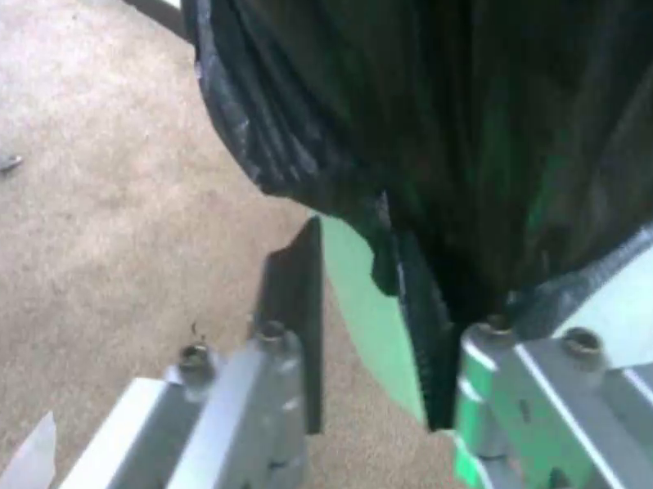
Camera distance of the point at (10, 365)? Tell me briefly.
429 mm.
I want to know how far the point at (139, 348) is from the point at (417, 477). Answer in a sentence.
The distance is about 328 mm.
Does the camera see the point at (417, 477) at a greater distance than the point at (24, 77)?
no
Estimate how far from the lens the point at (155, 36) is. Answer in a sentence.
The point at (155, 36) sits about 952 mm away.
If you measured from the camera, how much farther would the point at (81, 181) be than the point at (139, 348)? Tell me briefly.
Close to 158 mm.
Tell me if the point at (335, 374) is beyond 300 mm from the camera.
yes
